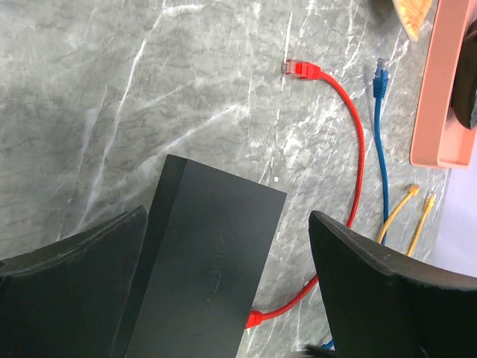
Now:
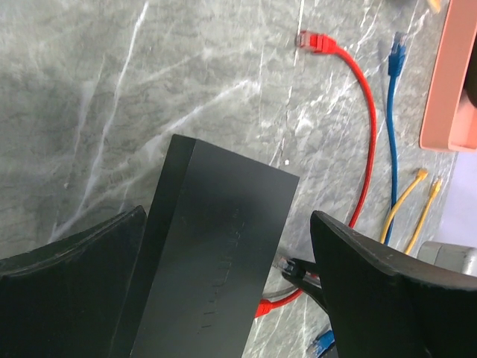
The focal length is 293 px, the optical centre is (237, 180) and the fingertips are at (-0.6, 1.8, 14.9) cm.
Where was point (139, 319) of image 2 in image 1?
[133, 325]
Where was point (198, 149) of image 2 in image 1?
[190, 168]
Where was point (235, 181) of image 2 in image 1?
[225, 197]
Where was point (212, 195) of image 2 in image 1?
[203, 209]
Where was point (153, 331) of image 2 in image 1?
[147, 337]
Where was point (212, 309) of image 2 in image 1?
[203, 317]
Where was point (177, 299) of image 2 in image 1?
[169, 307]
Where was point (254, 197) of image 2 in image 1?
[243, 212]
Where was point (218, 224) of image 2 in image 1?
[209, 237]
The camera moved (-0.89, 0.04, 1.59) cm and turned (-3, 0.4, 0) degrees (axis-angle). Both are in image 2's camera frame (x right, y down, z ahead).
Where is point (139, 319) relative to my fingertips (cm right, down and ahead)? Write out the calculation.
In image 1: (133, 325)
Lens distortion: small
Corrected for the turn = (133, 325) rotated by (3, -0.4, 0) degrees = (133, 307)
Shift in y = 307 - 319 = -12 px
Pixels from centre = 307 - 180 = 127 px
Depth = (focal length · move down - pixels from centre · move ahead) / shift = (293 · 0.04 - 127 · 1.59) / (-12) = (11.72 - 201.93) / (-12) = -190.21 / (-12) = 15.9 cm
Right of the camera = (x - centre x) · depth / focal length = (139 - 237) · 15.9 / 293 = -5.3 cm
Down from the camera = (y - centre y) · depth / focal length = (319 - 180) · 15.9 / 293 = 7.5 cm
Offset = (right, down, depth) - fingertips = (-5.3, 7.5, 15.9) - (-0.6, 1.8, 14.9) = (-4.7, 5.7, 1.0) cm
If I closed now, would that point be between the fingertips? no
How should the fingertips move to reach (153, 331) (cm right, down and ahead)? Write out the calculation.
In image 1: (147, 337)
Lens distortion: small
Corrected for the turn = (147, 337) rotated by (3, -0.4, 0) degrees = (147, 318)
Shift in y = 318 - 331 = -13 px
Pixels from centre = 318 - 180 = 138 px
Depth = (focal length · move down - pixels from centre · move ahead) / shift = (293 · 0.04 - 138 · 1.59) / (-13) = (11.72 - 219.42) / (-13) = -207.7 / (-13) = 16.0 cm
Right of the camera = (x - centre x) · depth / focal length = (153 - 237) · 16.0 / 293 = -4.6 cm
Down from the camera = (y - centre y) · depth / focal length = (331 - 180) · 16.0 / 293 = 8.2 cm
Offset = (right, down, depth) - fingertips = (-4.6, 8.2, 16.0) - (-0.6, 1.8, 14.9) = (-4.0, 6.4, 1.1) cm
If I closed now, would that point be between the fingertips? no
